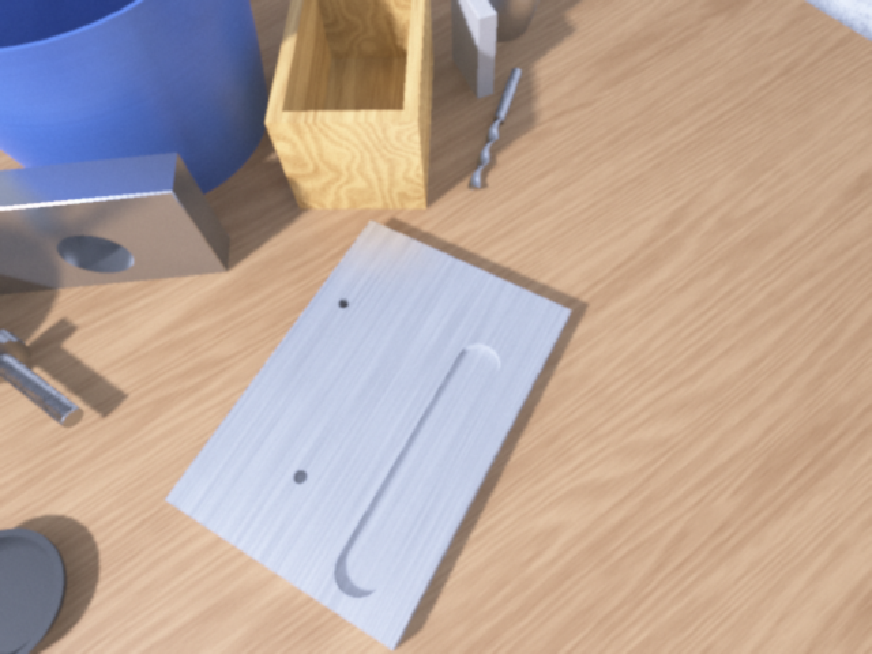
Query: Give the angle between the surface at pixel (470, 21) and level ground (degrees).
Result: 89
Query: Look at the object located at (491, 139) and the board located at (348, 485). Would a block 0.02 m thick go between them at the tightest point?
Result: Yes.
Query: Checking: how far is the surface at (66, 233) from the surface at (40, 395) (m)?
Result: 0.07
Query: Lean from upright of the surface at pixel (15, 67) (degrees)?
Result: 2
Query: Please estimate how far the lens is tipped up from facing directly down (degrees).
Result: 26
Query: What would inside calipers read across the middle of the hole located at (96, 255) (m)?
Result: 0.03
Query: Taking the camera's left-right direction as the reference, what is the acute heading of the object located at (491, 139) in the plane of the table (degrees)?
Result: 72
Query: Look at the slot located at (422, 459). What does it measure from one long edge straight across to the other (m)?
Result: 0.02
